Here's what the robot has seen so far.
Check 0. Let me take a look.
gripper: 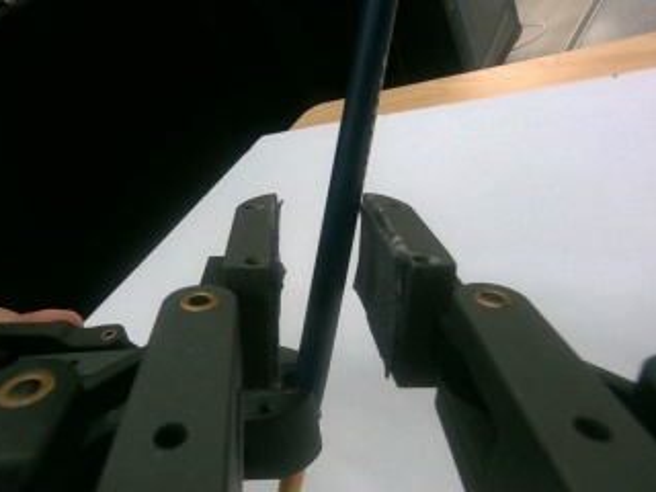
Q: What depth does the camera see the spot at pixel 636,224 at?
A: 246 mm
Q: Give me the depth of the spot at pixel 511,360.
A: 64 mm
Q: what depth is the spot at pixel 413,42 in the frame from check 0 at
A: 1355 mm
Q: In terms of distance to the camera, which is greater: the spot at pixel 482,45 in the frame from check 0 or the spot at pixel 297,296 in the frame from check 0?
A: the spot at pixel 482,45 in the frame from check 0
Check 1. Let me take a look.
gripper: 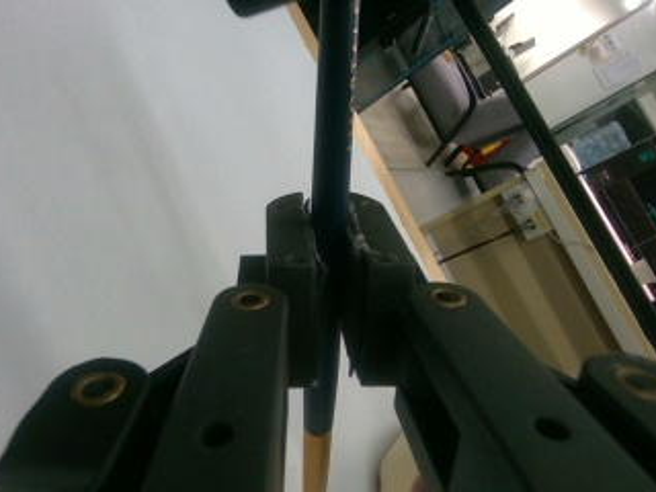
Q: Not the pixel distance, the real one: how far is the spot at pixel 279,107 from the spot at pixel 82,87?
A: 166 mm
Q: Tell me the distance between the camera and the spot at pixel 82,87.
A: 194 mm
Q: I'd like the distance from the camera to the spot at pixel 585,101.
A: 4224 mm
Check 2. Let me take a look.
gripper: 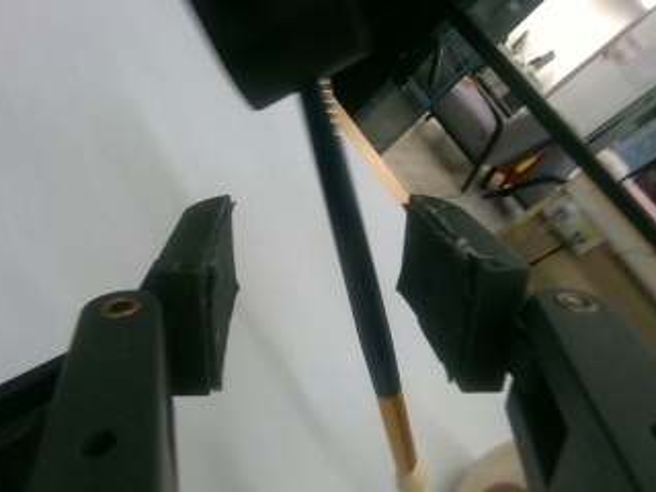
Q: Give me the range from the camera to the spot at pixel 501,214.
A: 3653 mm
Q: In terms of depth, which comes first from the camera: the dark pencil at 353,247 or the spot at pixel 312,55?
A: the spot at pixel 312,55
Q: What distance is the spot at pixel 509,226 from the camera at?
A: 1531 mm
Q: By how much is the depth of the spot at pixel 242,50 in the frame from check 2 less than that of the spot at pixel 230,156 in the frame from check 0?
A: 1291 mm
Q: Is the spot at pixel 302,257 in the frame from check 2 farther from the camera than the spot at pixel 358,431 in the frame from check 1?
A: yes
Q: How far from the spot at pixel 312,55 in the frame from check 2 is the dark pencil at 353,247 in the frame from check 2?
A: 39 mm
